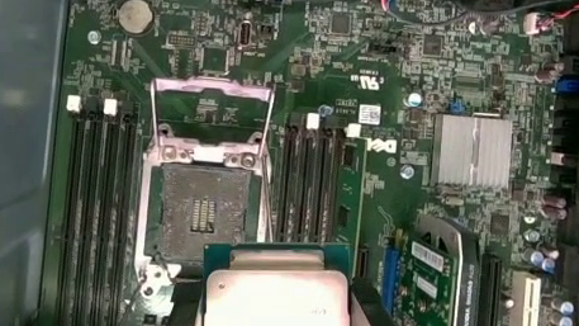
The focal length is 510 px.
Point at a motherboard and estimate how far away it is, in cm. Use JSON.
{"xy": [231, 112], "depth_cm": 30.1}
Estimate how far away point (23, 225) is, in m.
0.26
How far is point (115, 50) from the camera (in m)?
0.30
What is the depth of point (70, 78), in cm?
29.6
